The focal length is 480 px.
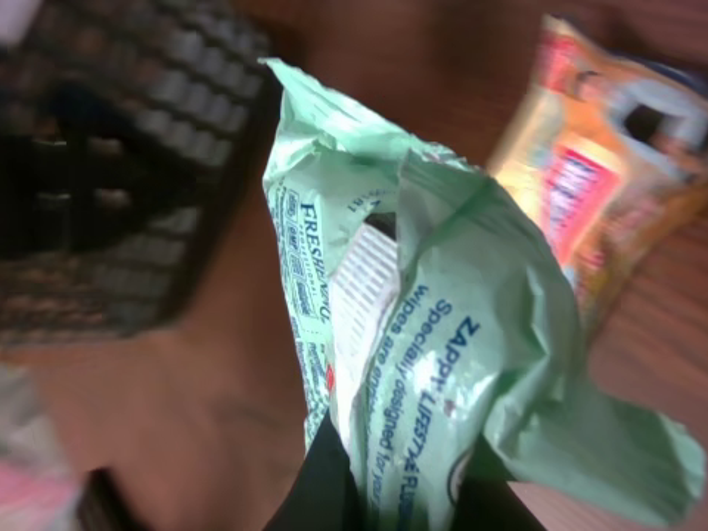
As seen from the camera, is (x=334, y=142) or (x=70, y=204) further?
(x=70, y=204)

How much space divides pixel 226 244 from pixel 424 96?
0.258 m

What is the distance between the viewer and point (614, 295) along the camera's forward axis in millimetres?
263

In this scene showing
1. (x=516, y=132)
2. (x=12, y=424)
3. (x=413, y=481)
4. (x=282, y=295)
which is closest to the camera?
(x=413, y=481)

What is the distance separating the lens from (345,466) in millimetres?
67

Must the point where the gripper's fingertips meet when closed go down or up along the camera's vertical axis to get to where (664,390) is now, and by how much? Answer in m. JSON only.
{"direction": "down", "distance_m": 0.031}

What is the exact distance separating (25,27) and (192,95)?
12.1cm

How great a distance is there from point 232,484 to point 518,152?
370 mm

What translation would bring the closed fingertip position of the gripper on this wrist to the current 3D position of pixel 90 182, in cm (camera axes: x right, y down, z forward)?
(-10.5, -6.6, 9.1)

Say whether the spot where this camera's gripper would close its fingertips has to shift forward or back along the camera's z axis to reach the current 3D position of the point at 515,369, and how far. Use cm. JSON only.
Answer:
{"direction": "back", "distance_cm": 2.9}

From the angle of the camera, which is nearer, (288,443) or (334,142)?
(334,142)

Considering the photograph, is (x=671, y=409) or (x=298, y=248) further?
(x=671, y=409)

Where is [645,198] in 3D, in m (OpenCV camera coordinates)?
(0.138, -0.032, 0.218)

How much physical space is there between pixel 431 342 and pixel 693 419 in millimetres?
240

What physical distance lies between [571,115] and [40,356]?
32.52 inches

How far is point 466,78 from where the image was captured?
36.0 cm

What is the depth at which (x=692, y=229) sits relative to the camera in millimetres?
247

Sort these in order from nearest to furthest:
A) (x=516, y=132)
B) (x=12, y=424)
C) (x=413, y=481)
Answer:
(x=413, y=481) → (x=516, y=132) → (x=12, y=424)

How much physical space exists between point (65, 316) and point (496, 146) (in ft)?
1.273

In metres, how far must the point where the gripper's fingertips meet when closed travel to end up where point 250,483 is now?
0.374

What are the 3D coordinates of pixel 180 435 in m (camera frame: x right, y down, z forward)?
(-0.176, 0.174, 0.498)

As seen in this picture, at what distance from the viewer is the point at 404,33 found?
1.348 ft

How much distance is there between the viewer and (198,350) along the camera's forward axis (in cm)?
50.8

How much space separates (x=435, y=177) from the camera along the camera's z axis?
0.084 m

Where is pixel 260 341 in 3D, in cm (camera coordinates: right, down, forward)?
(-8.6, 7.0, 45.0)

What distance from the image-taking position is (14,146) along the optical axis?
17.8 centimetres

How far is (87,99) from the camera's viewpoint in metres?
0.188
